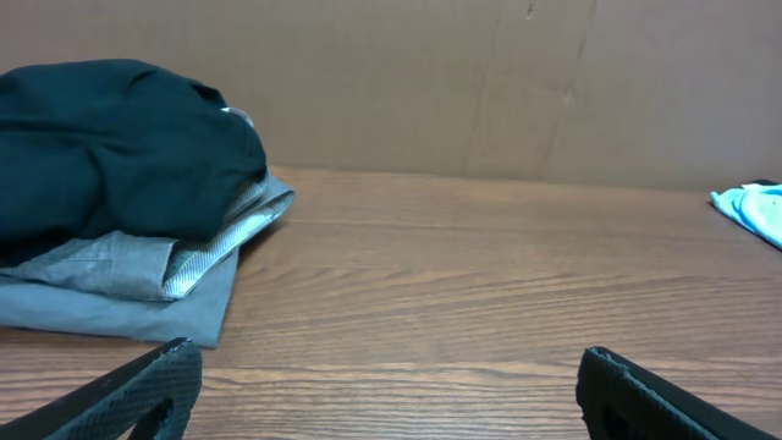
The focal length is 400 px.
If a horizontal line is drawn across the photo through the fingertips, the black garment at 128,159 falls above it.
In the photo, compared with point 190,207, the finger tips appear lower.
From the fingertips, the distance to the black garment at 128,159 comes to 30.3 cm.
